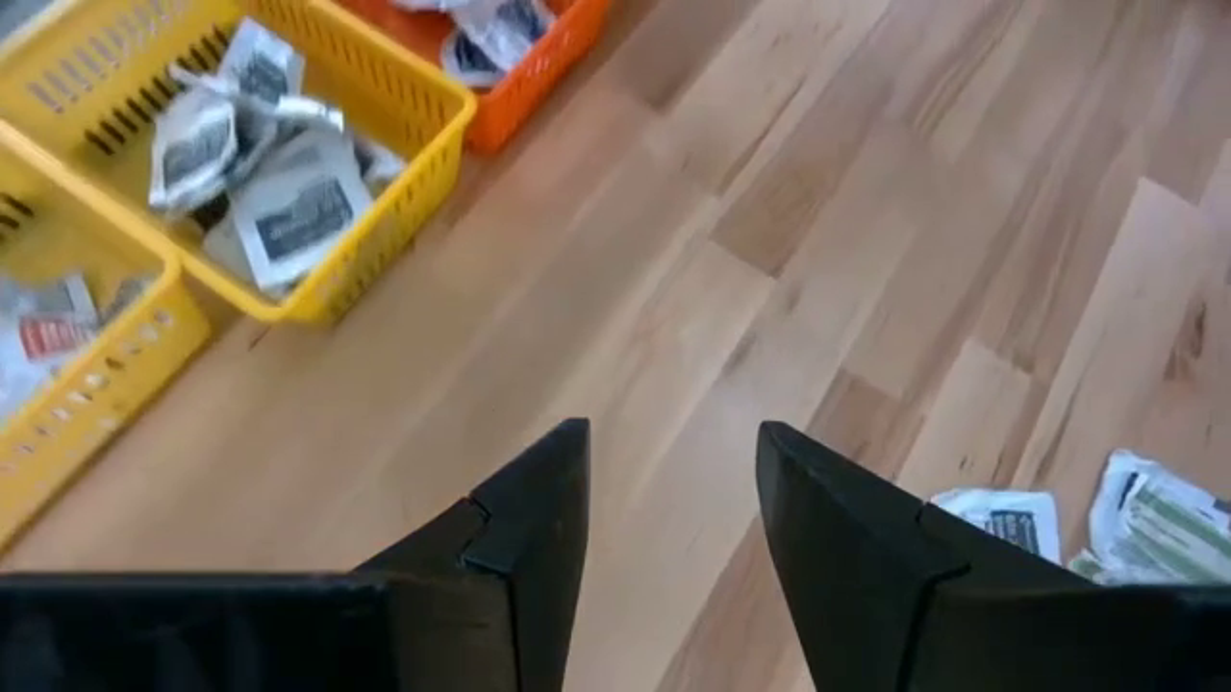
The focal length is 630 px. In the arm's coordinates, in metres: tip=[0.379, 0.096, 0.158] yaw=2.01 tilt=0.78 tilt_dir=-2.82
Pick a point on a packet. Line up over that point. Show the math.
Packet: at (195, 131)
Going straight down, the gripper lands at: (601, 555)
Gap right in the picture ≈ -0.172 m
Gap up in the picture ≈ 0.157 m
Picture right, in the arm's axes = (cos(yaw), sin(yaw)) = (cos(2.01), sin(2.01)) = (-0.425, 0.905)
Picture up, in the arm's axes = (-sin(yaw), cos(yaw)) = (-0.905, -0.425)
Move = gap right × picture right + gap up × picture up = -0.172 × (-0.425, 0.905) + 0.157 × (-0.905, -0.425) = (-0.069, -0.222) m
Target = tip + move = (0.379, 0.096) + (-0.069, -0.222) = (0.310, -0.126) m
Length of the move = √((-0.069)² + (-0.222)²) = 0.232 m
Lined up to begin with (within 0.02 m)? 0.232 ≥ 0.02, so no
